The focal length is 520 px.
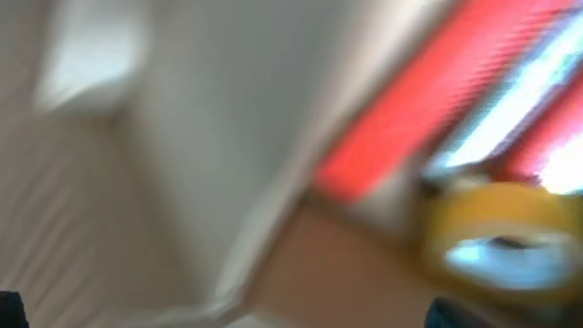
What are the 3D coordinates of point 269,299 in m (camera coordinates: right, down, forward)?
(-0.008, 0.043, 0.168)

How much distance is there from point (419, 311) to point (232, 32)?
0.139 m

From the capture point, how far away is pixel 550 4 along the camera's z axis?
203 mm

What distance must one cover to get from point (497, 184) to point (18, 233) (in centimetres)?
25.8

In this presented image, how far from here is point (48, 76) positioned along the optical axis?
0.258 m

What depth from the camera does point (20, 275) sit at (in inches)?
12.04

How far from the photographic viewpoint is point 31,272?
30.3 centimetres

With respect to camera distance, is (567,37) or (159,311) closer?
(567,37)

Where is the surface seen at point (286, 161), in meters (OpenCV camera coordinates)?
(-0.003, -0.001, 0.250)

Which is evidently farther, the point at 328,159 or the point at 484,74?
the point at 328,159

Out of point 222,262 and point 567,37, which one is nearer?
point 567,37

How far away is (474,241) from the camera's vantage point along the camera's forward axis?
22.0 centimetres

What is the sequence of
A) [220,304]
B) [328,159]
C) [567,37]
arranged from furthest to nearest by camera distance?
[220,304], [328,159], [567,37]

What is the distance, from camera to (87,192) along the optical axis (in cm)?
27.7

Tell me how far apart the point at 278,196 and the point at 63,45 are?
13.3 centimetres

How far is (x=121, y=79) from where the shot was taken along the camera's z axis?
0.251m

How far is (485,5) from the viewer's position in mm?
207

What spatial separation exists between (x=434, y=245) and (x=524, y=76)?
2.98 inches

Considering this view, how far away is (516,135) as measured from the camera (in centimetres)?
21.7

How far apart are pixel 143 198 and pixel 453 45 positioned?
0.167 m

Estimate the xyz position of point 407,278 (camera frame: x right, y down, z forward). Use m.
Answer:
(0.045, 0.046, 0.220)

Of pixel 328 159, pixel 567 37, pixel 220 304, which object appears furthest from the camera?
pixel 220 304

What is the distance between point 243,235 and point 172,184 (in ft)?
0.147
